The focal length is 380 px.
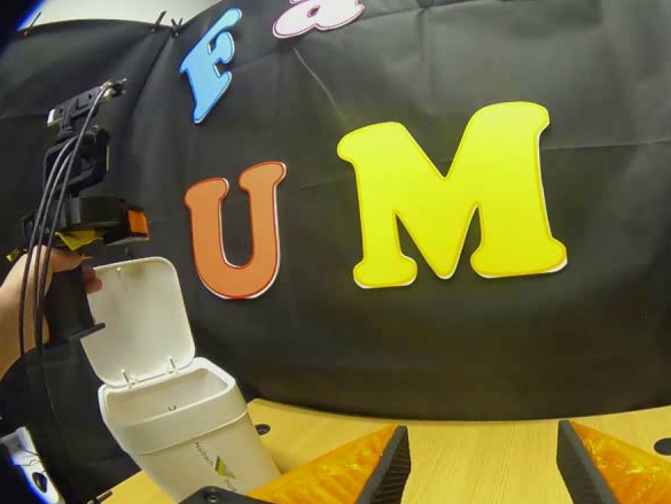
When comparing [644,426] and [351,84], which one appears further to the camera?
[351,84]

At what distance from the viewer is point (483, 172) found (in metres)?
0.53

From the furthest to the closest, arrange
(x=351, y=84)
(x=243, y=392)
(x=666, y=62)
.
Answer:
(x=243, y=392) → (x=351, y=84) → (x=666, y=62)

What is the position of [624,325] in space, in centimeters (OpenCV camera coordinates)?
(43.8, 13.4, 42.8)

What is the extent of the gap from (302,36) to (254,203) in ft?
1.44

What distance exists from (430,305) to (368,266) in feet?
0.44

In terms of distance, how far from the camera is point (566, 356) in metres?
0.49

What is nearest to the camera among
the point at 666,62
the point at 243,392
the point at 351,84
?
the point at 666,62

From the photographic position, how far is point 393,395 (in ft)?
2.20

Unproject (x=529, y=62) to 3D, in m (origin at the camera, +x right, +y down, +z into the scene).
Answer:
(0.287, -0.375, 0.483)

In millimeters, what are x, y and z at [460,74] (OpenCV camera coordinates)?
(185, -356, 548)

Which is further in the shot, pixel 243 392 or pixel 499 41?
pixel 243 392

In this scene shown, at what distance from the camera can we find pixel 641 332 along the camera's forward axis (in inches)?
16.30

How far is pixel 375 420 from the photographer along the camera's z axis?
71.3 cm

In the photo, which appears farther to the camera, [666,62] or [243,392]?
[243,392]

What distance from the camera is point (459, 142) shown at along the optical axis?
0.55m

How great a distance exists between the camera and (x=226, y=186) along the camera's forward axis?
0.82 metres

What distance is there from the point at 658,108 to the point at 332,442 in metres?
0.92

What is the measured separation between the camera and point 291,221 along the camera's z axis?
72.6 cm

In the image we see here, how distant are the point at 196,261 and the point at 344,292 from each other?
44.3 cm

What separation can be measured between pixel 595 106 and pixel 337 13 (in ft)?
1.99

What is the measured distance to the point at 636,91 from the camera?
1.270 feet

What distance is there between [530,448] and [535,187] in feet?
1.65
